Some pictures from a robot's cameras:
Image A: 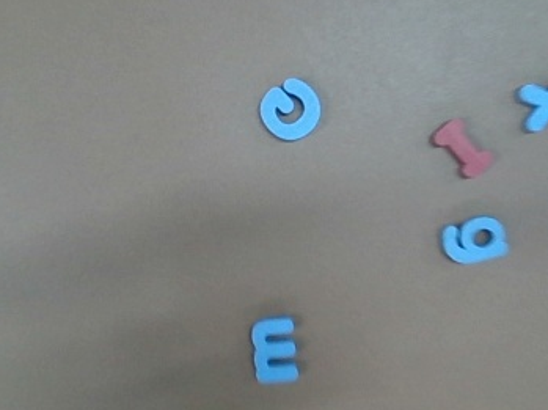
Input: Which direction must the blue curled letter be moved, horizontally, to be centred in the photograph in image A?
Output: left
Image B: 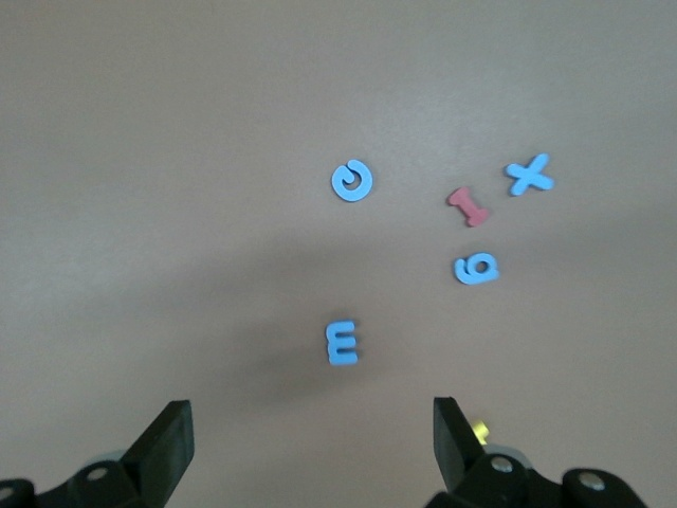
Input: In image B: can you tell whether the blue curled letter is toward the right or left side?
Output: right
